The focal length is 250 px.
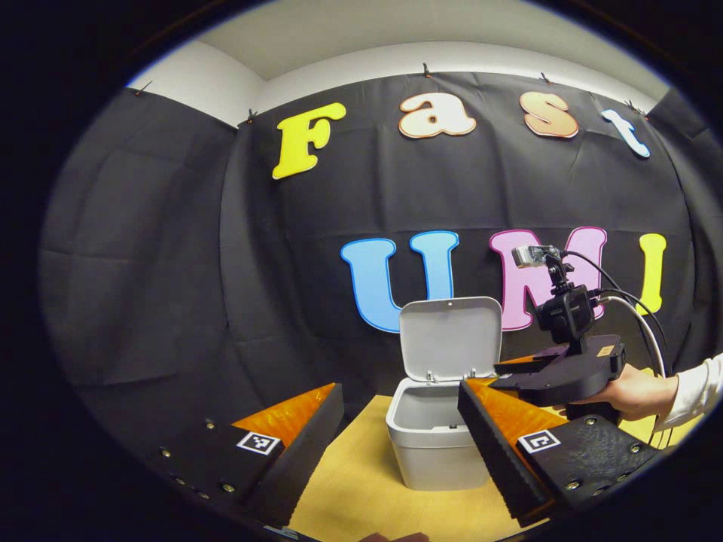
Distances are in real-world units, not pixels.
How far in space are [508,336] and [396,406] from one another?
0.400 m

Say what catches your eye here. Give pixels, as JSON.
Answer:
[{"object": "wooden desktop", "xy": [361, 497]}]

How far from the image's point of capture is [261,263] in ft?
2.643

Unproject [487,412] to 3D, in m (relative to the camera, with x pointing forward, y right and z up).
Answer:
(0.087, 0.059, -0.080)

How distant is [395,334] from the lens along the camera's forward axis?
692 mm

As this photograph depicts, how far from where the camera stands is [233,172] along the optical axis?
2.531ft

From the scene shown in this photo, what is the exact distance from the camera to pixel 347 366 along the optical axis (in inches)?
30.46

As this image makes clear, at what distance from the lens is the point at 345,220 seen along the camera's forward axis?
70.8cm

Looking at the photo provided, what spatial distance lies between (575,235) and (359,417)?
3.246ft

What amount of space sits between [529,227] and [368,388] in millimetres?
780

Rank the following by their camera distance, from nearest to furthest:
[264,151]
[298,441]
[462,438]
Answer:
[298,441]
[462,438]
[264,151]

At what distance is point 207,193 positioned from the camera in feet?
2.317

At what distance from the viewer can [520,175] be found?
50.7cm

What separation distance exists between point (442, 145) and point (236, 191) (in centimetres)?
73.1

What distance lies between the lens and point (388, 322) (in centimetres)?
69.0

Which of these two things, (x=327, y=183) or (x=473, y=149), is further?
(x=327, y=183)

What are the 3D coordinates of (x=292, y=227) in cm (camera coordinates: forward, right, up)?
(77.8, -23.5, 16.4)

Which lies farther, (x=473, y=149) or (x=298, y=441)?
(x=473, y=149)
